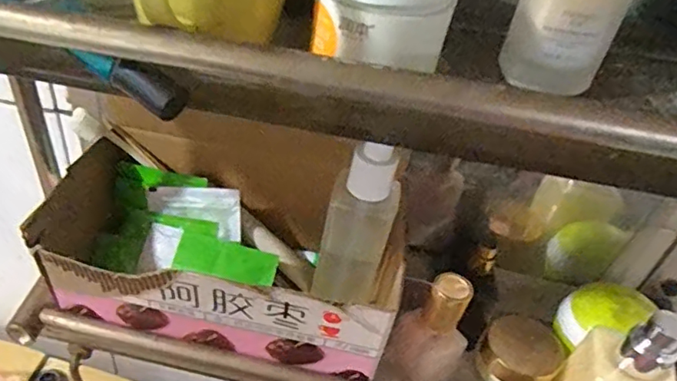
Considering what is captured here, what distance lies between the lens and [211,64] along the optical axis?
22.2 centimetres

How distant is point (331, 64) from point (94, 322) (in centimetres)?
26.1

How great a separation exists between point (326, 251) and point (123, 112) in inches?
7.42

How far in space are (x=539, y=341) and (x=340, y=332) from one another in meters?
0.158

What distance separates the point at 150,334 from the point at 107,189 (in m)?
0.119

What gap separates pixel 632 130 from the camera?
8.57 inches

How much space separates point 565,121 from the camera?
22.1 centimetres

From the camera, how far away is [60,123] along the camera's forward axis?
1.425 feet

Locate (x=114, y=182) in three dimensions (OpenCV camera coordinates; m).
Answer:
(-0.172, -0.006, 0.414)

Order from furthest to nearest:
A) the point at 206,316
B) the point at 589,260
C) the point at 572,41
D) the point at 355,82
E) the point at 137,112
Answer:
the point at 589,260 > the point at 137,112 > the point at 206,316 > the point at 572,41 > the point at 355,82

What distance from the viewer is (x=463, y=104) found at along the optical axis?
0.222 m

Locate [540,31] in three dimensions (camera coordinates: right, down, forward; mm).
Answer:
(86, -69, 271)

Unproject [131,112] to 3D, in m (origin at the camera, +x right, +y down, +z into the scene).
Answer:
(-0.153, -0.057, 0.403)

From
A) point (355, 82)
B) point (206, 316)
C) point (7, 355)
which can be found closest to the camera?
point (355, 82)

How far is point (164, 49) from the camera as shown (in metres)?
0.221

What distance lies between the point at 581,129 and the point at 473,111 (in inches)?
1.50

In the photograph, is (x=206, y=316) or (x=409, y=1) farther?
(x=206, y=316)

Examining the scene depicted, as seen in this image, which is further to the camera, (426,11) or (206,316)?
(206,316)

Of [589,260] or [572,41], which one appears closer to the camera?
[572,41]

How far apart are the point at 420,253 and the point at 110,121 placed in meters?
0.256

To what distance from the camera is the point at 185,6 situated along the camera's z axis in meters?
0.236

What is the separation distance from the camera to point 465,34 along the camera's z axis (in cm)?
32.9

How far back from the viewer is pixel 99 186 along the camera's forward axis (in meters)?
0.406
